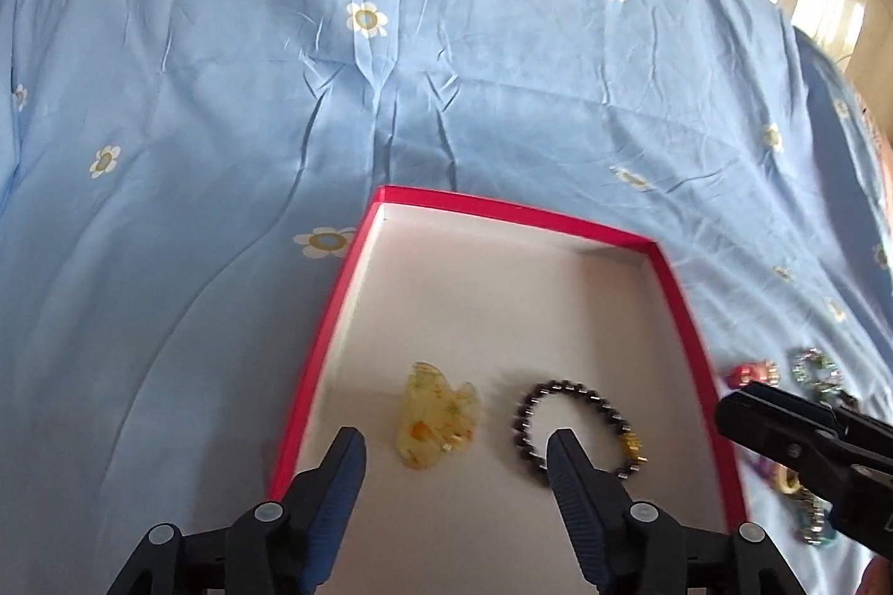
**How much is the width of the yellow charm at (440, 416)? (Unit: cm)**
3.1 cm

**So how far away from us is the yellow charm at (440, 416) in this picture?
(A) 15.9 cm (B) 24.4 cm**
(A)

